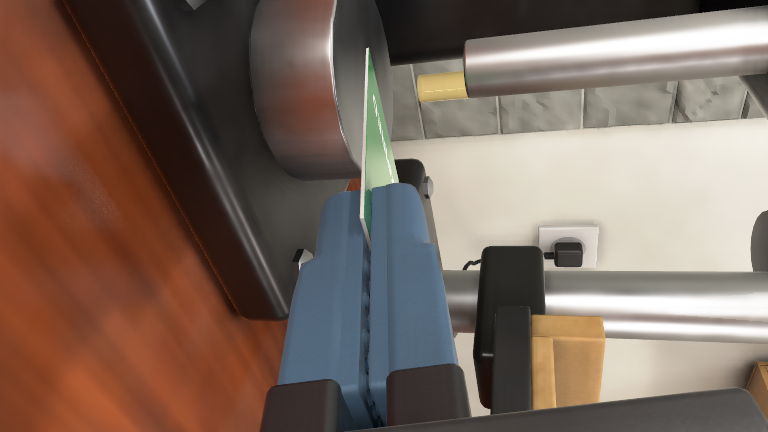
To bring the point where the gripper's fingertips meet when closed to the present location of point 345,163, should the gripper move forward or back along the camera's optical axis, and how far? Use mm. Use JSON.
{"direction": "forward", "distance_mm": 68}

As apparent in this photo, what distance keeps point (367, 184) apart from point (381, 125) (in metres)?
0.059

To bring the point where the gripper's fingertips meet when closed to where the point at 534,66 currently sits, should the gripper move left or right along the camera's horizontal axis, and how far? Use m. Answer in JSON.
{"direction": "right", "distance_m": 0.053}

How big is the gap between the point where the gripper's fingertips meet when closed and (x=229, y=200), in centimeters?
7.2

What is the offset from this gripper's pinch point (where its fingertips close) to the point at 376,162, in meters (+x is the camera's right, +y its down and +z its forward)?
(-0.002, -0.022, 0.007)

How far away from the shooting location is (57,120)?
14.3cm

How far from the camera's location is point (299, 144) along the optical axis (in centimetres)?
19.4

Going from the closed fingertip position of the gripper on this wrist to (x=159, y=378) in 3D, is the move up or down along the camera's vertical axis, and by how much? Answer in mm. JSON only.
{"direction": "down", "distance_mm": 47}

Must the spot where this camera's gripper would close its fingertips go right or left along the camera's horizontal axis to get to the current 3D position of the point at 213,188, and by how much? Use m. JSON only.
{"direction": "left", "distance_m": 0.057}

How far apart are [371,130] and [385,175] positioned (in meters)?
0.021

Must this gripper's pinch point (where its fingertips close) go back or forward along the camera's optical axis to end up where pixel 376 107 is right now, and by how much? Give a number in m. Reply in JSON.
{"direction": "forward", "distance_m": 0.031}

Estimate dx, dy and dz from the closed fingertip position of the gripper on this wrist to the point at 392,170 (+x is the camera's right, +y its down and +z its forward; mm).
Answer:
(3, -24, 52)

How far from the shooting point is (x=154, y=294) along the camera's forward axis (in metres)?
0.178

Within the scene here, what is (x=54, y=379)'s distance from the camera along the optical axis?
140mm

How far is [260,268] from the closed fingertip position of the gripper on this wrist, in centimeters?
8.3

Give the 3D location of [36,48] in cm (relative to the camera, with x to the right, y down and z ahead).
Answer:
(-9.1, -4.4, 13.8)

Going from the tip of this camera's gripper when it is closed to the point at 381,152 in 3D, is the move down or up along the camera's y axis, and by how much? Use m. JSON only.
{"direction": "up", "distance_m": 0.027}

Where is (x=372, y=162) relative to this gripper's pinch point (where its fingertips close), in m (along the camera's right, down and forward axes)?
(-0.003, -0.021, -0.001)

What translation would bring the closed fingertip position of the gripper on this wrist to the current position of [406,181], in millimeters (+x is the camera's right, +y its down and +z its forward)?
(17, -34, 268)

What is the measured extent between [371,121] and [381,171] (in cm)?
1.4
